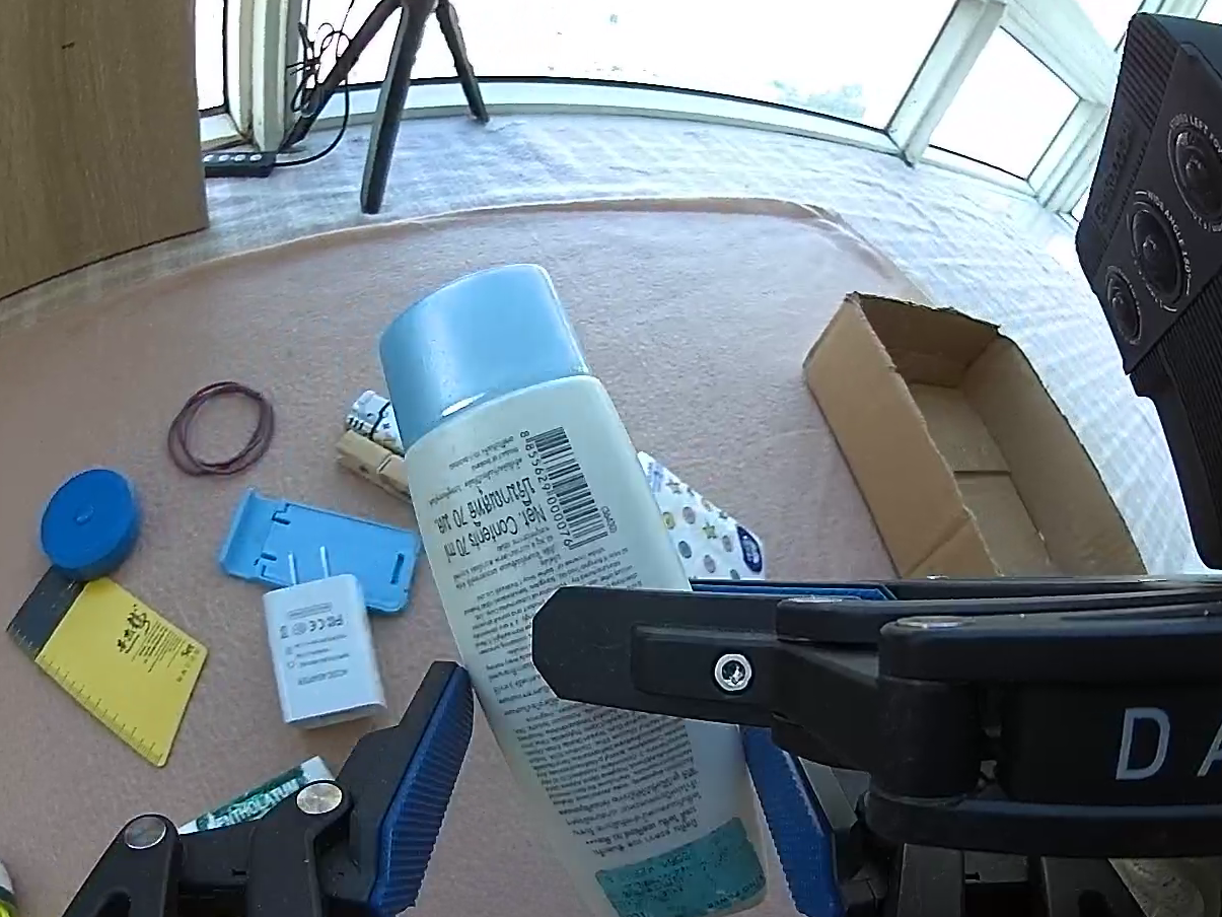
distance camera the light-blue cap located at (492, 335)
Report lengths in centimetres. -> 11.7cm
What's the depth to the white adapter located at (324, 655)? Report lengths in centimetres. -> 18.7cm
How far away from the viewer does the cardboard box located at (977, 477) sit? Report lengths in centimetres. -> 36.7cm
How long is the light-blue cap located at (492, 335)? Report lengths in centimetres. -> 4.0cm
